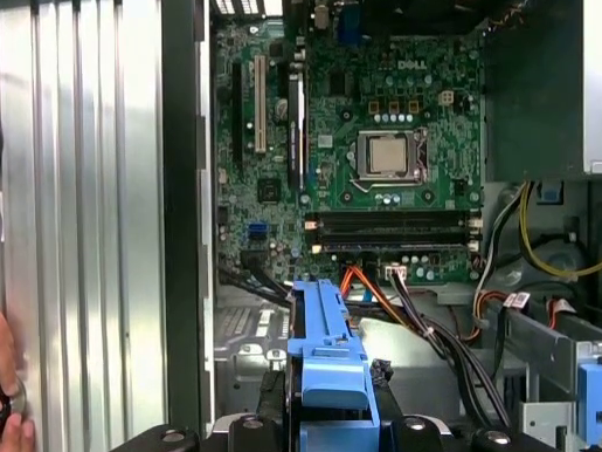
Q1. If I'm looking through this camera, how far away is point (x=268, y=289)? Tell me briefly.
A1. About 37.5 cm.

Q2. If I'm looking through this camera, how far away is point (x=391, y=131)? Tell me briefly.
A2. About 41.9 cm.

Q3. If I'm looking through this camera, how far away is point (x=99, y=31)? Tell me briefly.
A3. About 43.2 cm.

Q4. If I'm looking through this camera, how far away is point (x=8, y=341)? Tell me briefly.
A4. About 43.2 cm.

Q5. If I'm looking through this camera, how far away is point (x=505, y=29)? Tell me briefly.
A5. About 38.7 cm.

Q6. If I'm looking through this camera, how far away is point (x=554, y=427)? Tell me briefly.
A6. About 29.1 cm.

